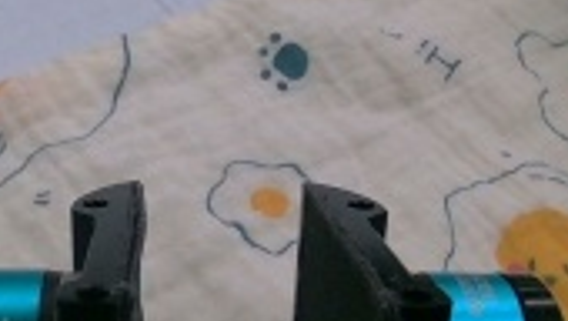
Q: pixel (x=35, y=91) further than 40 cm from cam
Return a boolean.
A: false
Q: Which one is more in the foreground, the cloth at (x=449, y=182) or pixel (x=152, y=299)?
A: pixel (x=152, y=299)
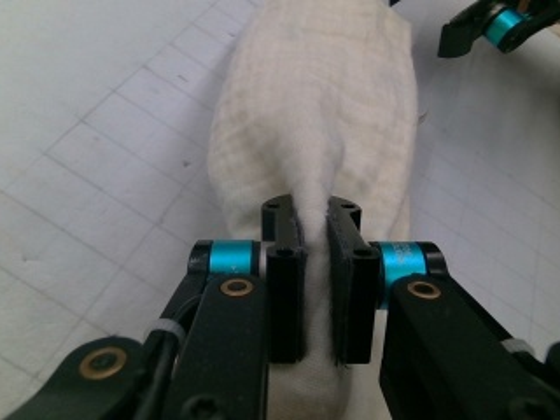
Q: pixel (x=485, y=238) further than 29 cm from cam
Return a boolean.
A: false
Q: Which one is more in the foreground, pixel (x=42, y=74) or pixel (x=177, y=322)?
A: pixel (x=177, y=322)
